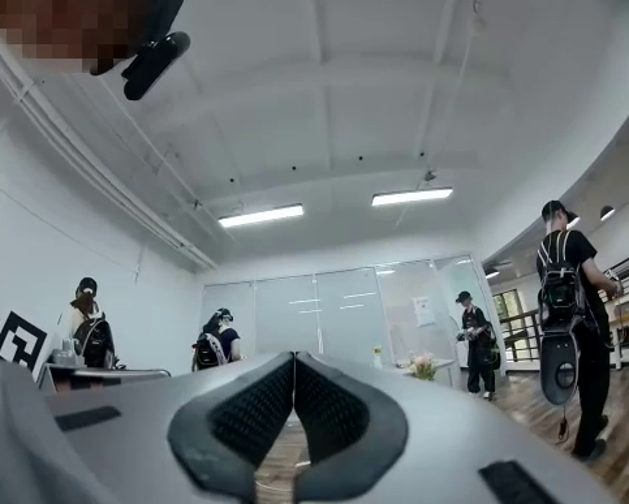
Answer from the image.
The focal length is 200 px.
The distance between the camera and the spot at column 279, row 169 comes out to 3.06 meters.
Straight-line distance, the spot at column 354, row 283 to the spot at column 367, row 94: 2.88 meters.
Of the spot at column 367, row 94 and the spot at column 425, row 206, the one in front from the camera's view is the spot at column 367, row 94.
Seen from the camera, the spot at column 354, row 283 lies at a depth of 3.41 meters.
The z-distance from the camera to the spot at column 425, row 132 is 2.63 meters.
